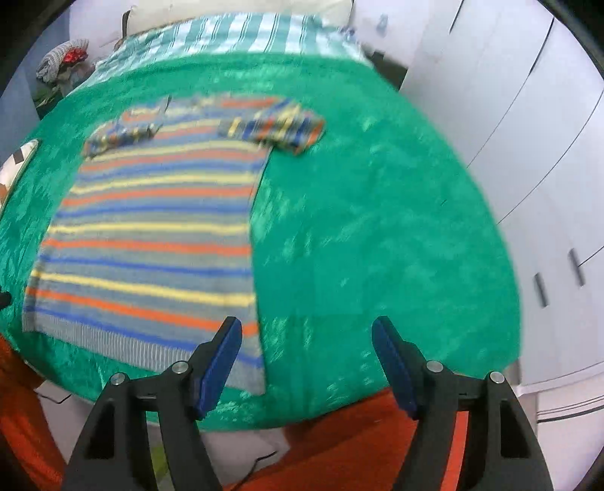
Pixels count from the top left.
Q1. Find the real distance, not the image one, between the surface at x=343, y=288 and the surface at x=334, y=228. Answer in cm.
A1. My estimate is 7.6 cm.

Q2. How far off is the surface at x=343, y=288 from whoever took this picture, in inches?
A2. Estimated at 9.7 in.

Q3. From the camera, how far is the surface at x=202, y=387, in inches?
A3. Depth: 2.6 in.

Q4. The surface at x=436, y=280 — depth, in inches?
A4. 10.6 in from the camera.

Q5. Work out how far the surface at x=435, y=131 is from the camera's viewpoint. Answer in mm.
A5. Around 461 mm.

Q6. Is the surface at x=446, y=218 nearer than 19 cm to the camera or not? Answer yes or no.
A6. no

